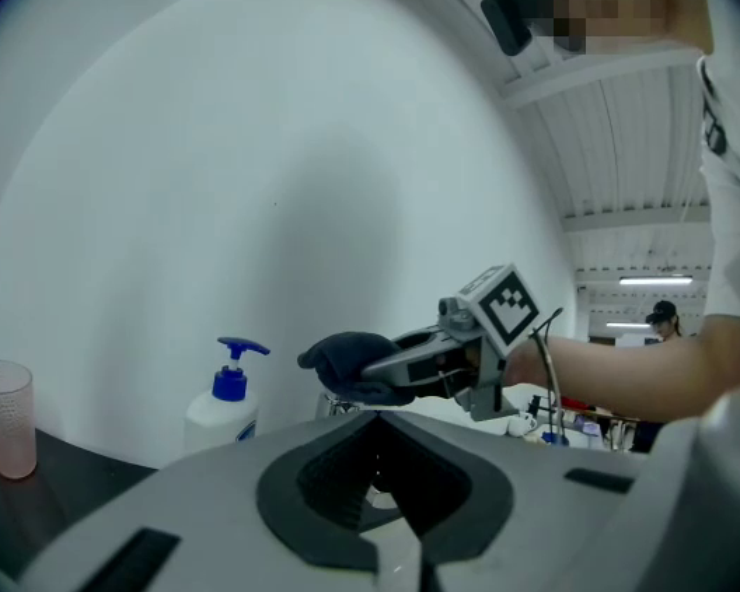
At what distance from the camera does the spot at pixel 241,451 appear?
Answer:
It's roughly 2.1 in from the lens.
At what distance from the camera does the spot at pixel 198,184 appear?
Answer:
It's roughly 8.3 in from the lens.
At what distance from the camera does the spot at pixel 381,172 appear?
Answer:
It's roughly 14.9 in from the lens.
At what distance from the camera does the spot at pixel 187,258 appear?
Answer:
It's roughly 8.2 in from the lens.
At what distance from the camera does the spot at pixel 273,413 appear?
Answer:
It's roughly 10.2 in from the lens.
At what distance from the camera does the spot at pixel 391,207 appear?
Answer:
It's roughly 15.3 in from the lens.
